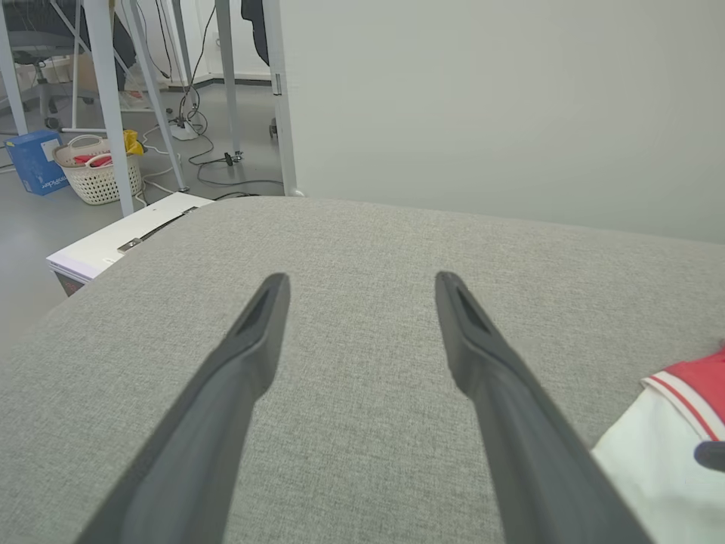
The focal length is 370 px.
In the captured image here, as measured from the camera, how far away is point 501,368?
74 mm

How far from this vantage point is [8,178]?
56.70 inches

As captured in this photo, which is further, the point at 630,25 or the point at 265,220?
the point at 630,25

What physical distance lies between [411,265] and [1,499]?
0.962 ft

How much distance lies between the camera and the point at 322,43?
557mm

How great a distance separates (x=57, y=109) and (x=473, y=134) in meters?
2.656

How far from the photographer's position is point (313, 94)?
0.607m

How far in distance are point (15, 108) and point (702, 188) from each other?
1.961 meters

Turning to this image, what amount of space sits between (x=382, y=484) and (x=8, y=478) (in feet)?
0.642

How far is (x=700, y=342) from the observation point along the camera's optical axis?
9.76 inches

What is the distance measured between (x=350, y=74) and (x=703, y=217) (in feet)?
1.898

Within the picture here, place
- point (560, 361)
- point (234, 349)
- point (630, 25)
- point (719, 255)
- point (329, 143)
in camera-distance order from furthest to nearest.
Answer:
point (329, 143) > point (630, 25) > point (719, 255) > point (560, 361) > point (234, 349)

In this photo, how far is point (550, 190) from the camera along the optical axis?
59.2 cm

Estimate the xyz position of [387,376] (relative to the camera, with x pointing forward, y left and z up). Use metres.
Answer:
(0.227, -0.015, -0.063)

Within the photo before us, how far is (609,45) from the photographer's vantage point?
464 mm

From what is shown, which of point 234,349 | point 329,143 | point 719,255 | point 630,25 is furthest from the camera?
point 329,143

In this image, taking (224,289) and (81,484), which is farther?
(224,289)

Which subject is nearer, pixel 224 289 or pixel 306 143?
pixel 224 289

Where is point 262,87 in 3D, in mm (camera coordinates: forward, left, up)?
(2773, 777, 1440)

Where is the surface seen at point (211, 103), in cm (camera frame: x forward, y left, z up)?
(233.9, 99.4, 111.7)

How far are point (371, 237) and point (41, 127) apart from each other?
2.472 meters

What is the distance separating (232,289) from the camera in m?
0.296

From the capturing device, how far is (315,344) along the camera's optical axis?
24.7 cm
